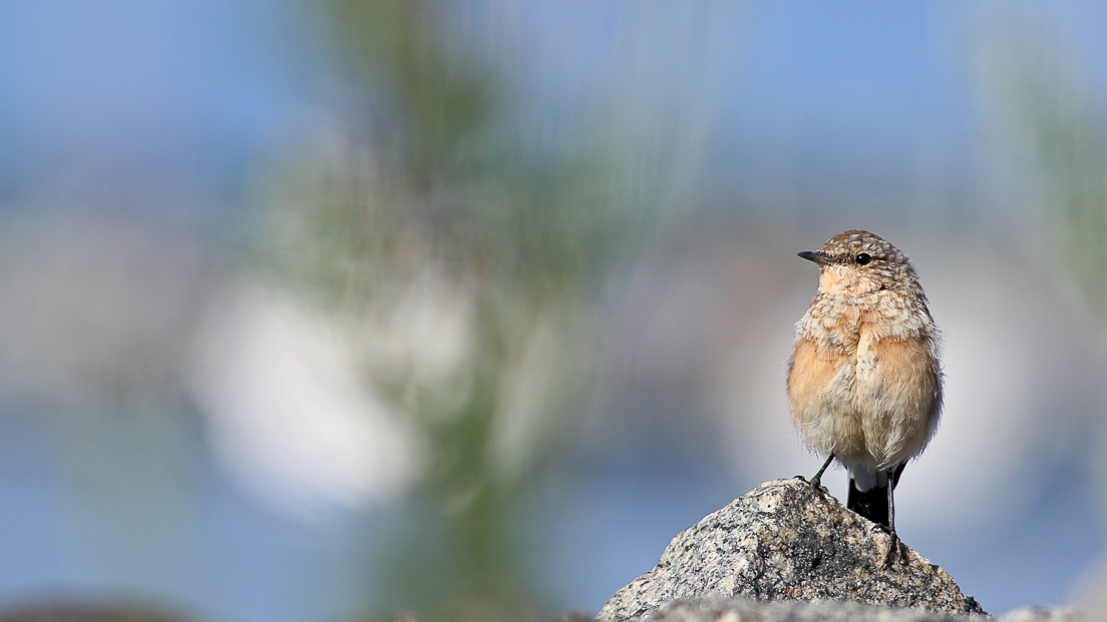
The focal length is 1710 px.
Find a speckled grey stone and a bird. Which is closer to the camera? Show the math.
Speckled grey stone: pixel (788, 559), depth ~ 55.2 cm
Bird: pixel (866, 371), depth ~ 62.8 cm
Depths: 55.2 < 62.8
Closer to the camera: speckled grey stone
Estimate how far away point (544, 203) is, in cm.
31.5
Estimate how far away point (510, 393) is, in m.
0.310
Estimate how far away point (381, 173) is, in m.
0.308
